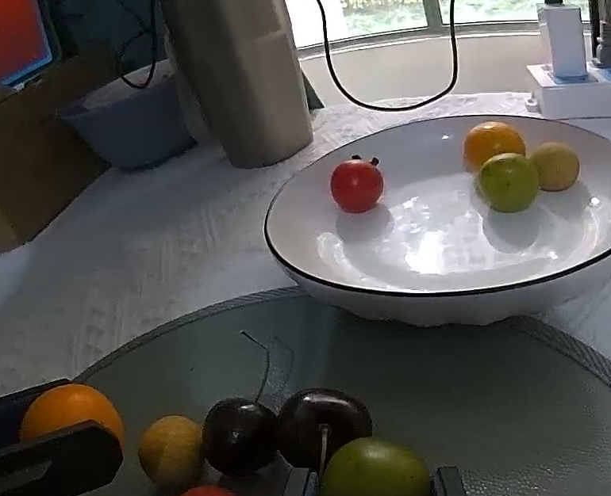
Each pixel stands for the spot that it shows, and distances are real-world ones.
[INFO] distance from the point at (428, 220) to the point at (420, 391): 10 centimetres
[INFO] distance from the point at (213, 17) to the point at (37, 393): 27 centimetres
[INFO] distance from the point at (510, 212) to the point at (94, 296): 25 centimetres
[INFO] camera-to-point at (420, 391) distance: 16 centimetres
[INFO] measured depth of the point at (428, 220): 23 centimetres
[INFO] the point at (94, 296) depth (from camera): 29 centimetres
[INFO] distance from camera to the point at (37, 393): 14 centimetres
